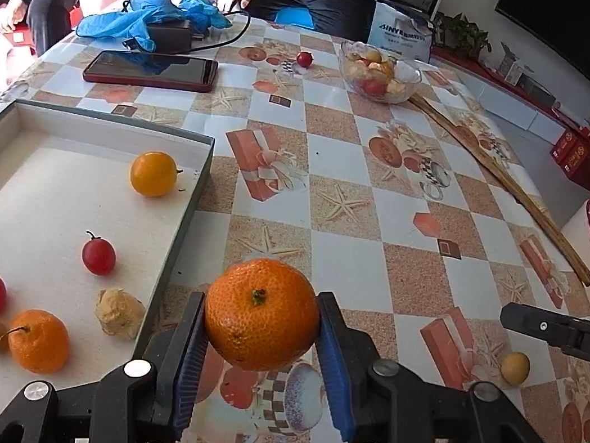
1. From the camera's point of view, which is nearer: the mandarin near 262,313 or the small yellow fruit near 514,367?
The mandarin
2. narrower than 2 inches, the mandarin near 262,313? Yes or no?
Yes
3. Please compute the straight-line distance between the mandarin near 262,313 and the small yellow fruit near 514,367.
Approximately 23.9 centimeters
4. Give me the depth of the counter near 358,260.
Approximately 25.9 centimeters
